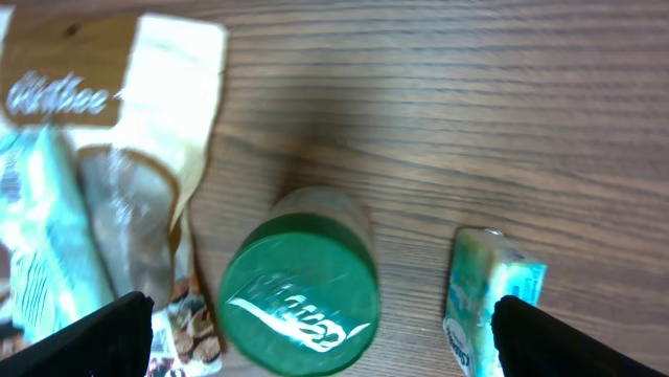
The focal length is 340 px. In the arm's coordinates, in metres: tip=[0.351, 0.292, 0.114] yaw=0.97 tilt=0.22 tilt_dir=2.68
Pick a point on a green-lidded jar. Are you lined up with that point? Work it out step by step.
Green-lidded jar: pixel (300, 305)
Where the gripper would land: (333, 272)
Error right in the picture ≈ -0.012 m
Error up in the picture ≈ -0.012 m
Picture right, in the arm's axes = (cos(yaw), sin(yaw)) = (cos(0.97), sin(0.97)) = (0.565, 0.825)
Picture up, in the arm's axes = (-sin(yaw), cos(yaw)) = (-0.825, 0.565)
Move = error right × picture right + error up × picture up = -0.012 × (0.565, 0.825) + (-0.012) × (-0.825, 0.565) = (0.003, -0.017) m
Target = tip + move = (0.351, 0.292) + (0.003, -0.017) = (0.354, 0.275) m
Distance to move = √(0.003² + (-0.017)²) = 0.017 m
Lined up (within 0.02 m)? 0.017 < 0.02, so yes
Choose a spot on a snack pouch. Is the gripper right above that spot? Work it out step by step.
Snack pouch: pixel (117, 74)
Where the gripper would land: (333, 272)
Error right in the picture ≈ -0.111 m
Error up in the picture ≈ 0.073 m
Picture right, in the arm's axes = (cos(yaw), sin(yaw)) = (cos(0.97), sin(0.97)) = (0.565, 0.825)
Picture up, in the arm's axes = (-sin(yaw), cos(yaw)) = (-0.825, 0.565)
Move = error right × picture right + error up × picture up = -0.111 × (0.565, 0.825) + 0.073 × (-0.825, 0.565) = (-0.123, -0.050) m
Target = tip + move = (0.351, 0.292) + (-0.123, -0.050) = (0.228, 0.242) m
Distance to move = √((-0.123)² + (-0.050)²) = 0.133 m
Lined up (within 0.02 m)? 0.133 ≥ 0.02, so no
